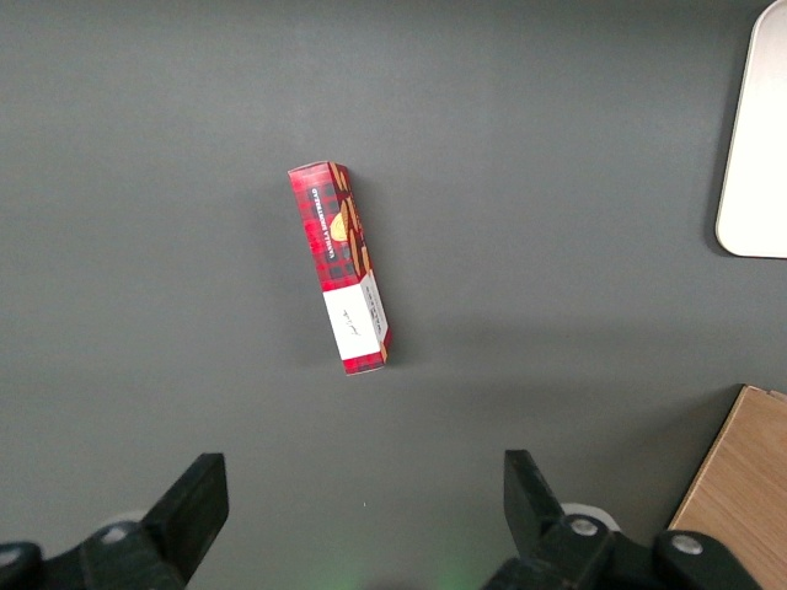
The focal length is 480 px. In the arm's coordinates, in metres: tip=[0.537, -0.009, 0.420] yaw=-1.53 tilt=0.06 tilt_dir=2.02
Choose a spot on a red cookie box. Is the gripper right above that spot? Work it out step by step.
Red cookie box: at (341, 266)
Going straight down, the gripper lands at: (403, 279)
Offset right in the picture ≈ -0.058 m
Offset up in the picture ≈ 0.027 m
Picture right, in the arm's axes = (cos(yaw), sin(yaw)) = (cos(-1.53), sin(-1.53)) = (0.041, -0.999)
Picture up, in the arm's axes = (-sin(yaw), cos(yaw)) = (0.999, 0.041)
Move = offset right × picture right + offset up × picture up = -0.058 × (0.041, -0.999) + 0.027 × (0.999, 0.041) = (0.025, 0.059) m
New position = tip + move = (0.537, -0.009) + (0.025, 0.059) = (0.562, 0.050) m
Distance to move = √(0.025² + 0.059²) = 0.064 m
Lined up (within 0.02 m)? 0.064 ≥ 0.02, so no
